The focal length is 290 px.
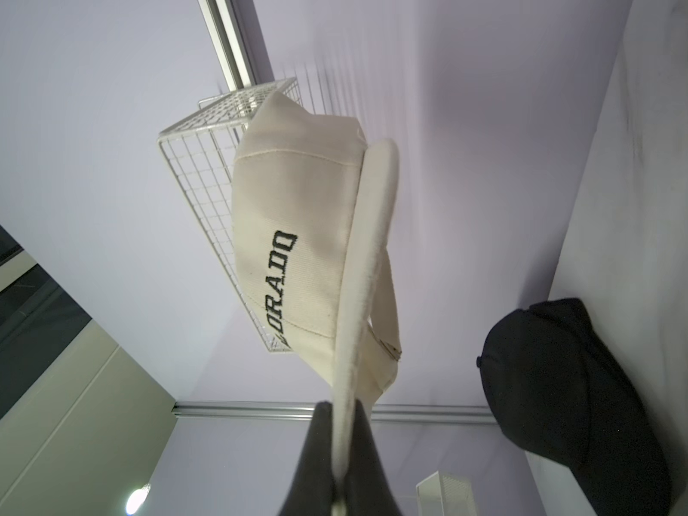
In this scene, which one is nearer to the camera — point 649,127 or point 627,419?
point 649,127

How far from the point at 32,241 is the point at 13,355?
1.435 m

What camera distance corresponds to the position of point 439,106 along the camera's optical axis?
34.8 cm

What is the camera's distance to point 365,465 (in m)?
0.068

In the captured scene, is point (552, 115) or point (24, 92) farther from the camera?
point (24, 92)

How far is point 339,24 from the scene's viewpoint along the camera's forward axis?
1.004 ft

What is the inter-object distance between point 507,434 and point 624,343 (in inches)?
7.04

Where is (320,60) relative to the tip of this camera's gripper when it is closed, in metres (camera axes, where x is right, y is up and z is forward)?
(-0.026, 0.260, 0.231)

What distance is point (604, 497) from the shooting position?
31.7 centimetres

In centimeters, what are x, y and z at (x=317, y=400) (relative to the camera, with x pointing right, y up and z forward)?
(-7.4, -35.8, 78.7)

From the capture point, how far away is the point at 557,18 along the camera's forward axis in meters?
0.288

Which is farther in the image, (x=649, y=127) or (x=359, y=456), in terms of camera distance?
(x=649, y=127)

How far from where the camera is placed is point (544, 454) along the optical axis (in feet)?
1.221

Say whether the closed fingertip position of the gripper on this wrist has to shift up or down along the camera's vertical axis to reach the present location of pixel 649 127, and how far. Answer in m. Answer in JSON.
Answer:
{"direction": "up", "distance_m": 0.154}

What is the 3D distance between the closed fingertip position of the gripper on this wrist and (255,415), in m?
0.851

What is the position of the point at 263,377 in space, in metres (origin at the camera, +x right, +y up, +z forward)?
(-0.207, -0.283, 0.737)

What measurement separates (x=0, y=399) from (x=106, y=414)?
17.76 inches

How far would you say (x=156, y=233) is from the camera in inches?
19.11

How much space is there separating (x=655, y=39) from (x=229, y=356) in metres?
0.799

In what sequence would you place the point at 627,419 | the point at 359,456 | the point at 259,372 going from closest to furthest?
the point at 359,456
the point at 627,419
the point at 259,372

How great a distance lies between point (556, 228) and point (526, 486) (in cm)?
54.4

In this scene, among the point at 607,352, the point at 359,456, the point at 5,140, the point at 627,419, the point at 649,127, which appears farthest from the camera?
the point at 5,140

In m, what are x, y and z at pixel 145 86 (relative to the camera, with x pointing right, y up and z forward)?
(-0.247, 0.199, 0.348)

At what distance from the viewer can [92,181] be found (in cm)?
43.5

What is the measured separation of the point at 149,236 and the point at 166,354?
360mm

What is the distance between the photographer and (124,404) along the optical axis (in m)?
1.725

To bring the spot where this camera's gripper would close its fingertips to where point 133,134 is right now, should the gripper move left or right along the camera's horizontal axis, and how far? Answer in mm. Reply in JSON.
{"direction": "left", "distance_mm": 288}
